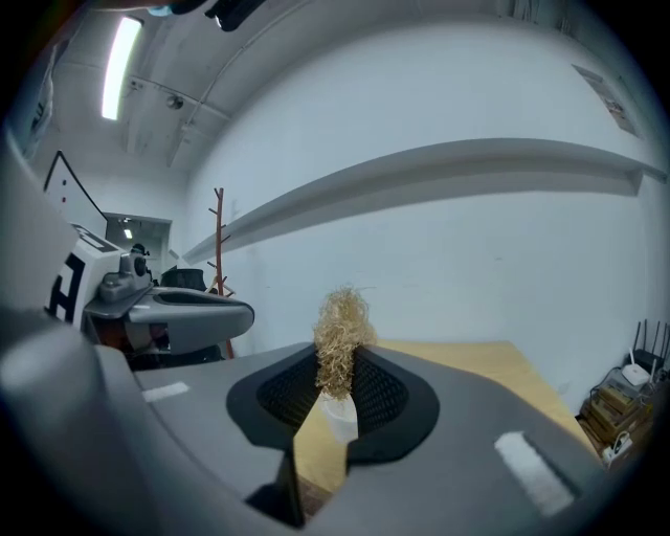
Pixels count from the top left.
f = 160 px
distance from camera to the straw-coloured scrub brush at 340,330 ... 9.2 centimetres
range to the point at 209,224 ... 128.8 centimetres
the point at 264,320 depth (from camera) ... 106.9 centimetres
